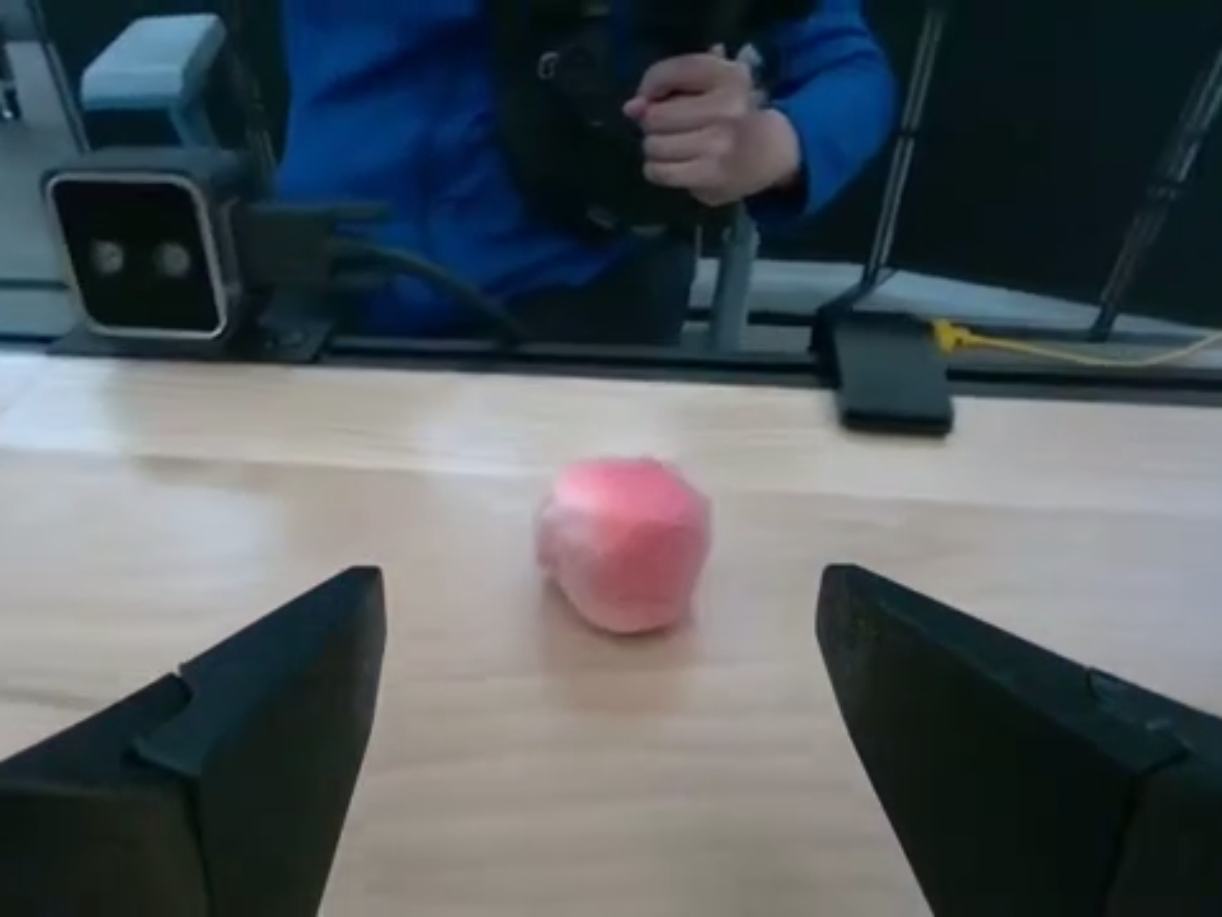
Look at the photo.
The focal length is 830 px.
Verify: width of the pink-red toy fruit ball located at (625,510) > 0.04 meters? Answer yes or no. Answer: no
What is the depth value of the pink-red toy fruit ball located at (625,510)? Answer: 135 millimeters
